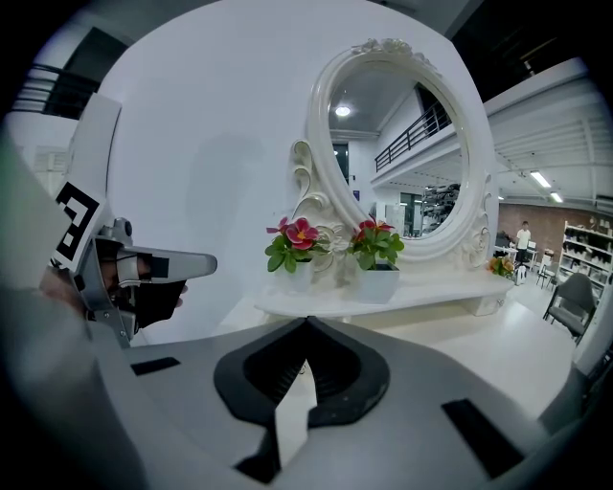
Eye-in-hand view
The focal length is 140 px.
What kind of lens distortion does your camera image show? Wide-angle fisheye distortion with dark corners
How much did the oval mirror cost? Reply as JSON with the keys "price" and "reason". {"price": null, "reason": "The price of the mirror can't be told from the image."}
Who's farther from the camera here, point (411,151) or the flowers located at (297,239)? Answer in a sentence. Between point (411,151) and the flowers located at (297,239), the one lying at greater depth is point (411,151).
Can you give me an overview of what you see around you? I'm facing a white vanity with an ornate oval mirror and potted flowers on its ledge, with gripper parts in the foreground. To the right, a large indoor room opens up with a person standing in the background, a chair and shelves. The mirror reflects an upper level with a dark railing.
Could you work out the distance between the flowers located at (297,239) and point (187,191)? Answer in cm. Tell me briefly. Straight-line distance, the flowers located at (297,239) to point (187,191): 40.4 centimetres.
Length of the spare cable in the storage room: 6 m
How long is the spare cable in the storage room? 6 m
